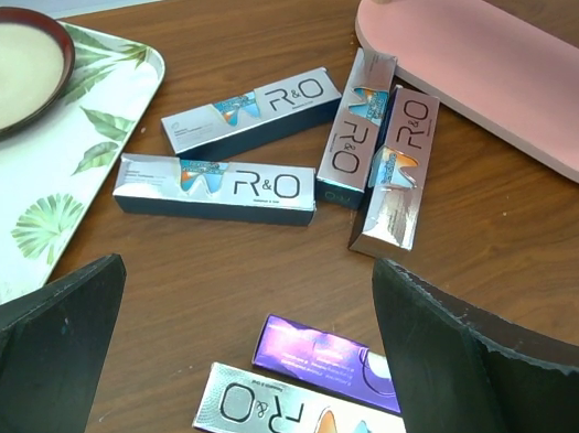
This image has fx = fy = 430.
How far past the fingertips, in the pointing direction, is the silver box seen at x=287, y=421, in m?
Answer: 0.005 m
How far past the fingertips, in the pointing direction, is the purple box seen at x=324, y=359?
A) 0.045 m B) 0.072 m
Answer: A
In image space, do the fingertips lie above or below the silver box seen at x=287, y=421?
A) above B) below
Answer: A
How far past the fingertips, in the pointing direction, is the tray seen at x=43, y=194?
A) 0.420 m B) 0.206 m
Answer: B
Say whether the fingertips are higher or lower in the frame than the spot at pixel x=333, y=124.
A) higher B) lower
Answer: B
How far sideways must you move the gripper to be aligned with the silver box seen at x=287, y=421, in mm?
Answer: right by 20 mm
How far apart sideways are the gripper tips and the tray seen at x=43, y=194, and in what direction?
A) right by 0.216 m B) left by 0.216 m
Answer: B
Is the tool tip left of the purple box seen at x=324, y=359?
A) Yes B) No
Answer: A
